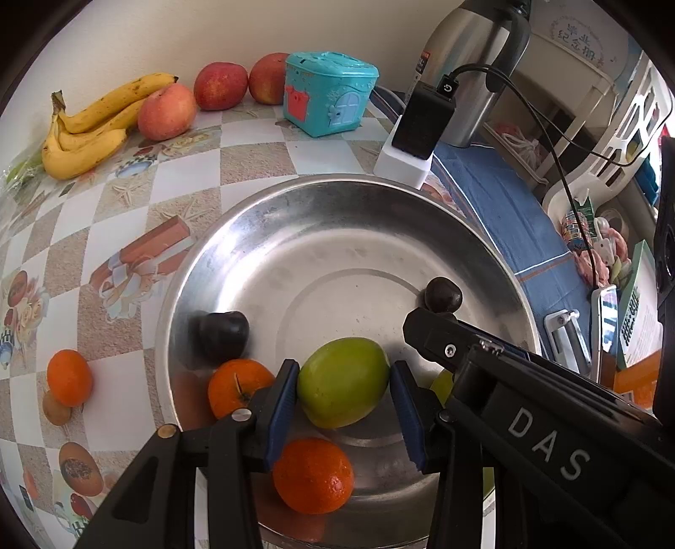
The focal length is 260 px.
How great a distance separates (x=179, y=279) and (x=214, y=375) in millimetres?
52

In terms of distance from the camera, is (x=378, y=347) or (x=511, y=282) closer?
(x=378, y=347)

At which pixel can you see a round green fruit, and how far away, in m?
(343, 382), 0.102 m

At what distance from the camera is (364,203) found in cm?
17.9

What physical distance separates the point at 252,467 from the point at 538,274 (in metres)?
0.303

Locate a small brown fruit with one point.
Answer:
(56, 409)

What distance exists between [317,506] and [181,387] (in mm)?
83

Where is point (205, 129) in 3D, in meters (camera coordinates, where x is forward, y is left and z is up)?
(0.218, 0.155, 0.191)

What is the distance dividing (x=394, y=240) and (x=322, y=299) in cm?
7.4

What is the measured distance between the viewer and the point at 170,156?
190 millimetres

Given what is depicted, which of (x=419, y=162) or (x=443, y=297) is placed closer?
(x=443, y=297)

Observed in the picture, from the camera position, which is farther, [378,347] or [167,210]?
[167,210]

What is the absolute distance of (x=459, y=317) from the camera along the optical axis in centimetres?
17.6

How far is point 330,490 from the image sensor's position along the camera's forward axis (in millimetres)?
88

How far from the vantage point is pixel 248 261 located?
6.03 inches

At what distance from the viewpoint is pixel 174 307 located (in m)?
0.110

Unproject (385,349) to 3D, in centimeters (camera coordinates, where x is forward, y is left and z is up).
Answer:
(15.8, -2.7, -3.2)

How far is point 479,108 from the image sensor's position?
0.253 metres

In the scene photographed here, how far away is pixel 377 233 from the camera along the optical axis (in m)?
0.190
